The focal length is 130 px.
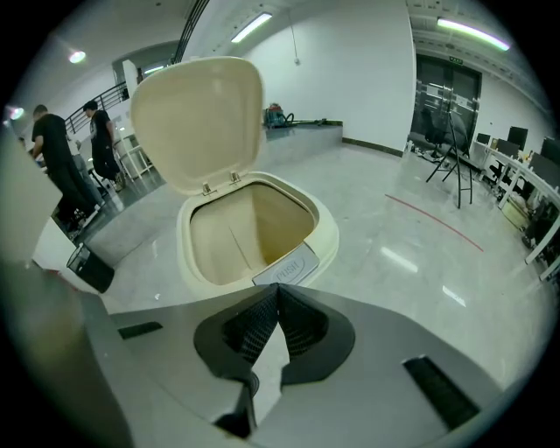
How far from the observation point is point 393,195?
793 mm

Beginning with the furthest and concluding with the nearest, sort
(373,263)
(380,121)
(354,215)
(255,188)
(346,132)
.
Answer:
(346,132)
(380,121)
(354,215)
(373,263)
(255,188)

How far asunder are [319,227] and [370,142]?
2403 millimetres

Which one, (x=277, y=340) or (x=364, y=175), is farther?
(x=364, y=175)

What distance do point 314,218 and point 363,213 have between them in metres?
0.686

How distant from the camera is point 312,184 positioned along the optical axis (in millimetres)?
1006

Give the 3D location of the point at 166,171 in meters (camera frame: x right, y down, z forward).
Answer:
(-0.211, -0.097, 0.193)

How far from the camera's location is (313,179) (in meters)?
1.063

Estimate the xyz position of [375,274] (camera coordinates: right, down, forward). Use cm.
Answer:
(38.6, 20.7, 44.3)

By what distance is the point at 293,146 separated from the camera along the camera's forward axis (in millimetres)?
1342

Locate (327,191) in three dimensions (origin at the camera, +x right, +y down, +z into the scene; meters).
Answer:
(0.348, -0.230, 0.912)

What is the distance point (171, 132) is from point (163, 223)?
0.973 meters

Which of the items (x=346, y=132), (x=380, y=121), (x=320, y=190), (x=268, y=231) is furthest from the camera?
(x=346, y=132)

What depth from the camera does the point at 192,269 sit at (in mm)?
135

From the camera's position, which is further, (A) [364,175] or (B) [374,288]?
(A) [364,175]

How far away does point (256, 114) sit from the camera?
23.4cm

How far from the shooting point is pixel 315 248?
0.136 m

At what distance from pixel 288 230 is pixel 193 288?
225 millimetres

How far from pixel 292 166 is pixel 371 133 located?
4.997ft

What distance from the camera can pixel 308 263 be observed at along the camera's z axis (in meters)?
0.131

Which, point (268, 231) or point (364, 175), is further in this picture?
point (364, 175)

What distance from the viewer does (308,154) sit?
155.5 cm

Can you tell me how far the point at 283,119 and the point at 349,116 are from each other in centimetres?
114.5
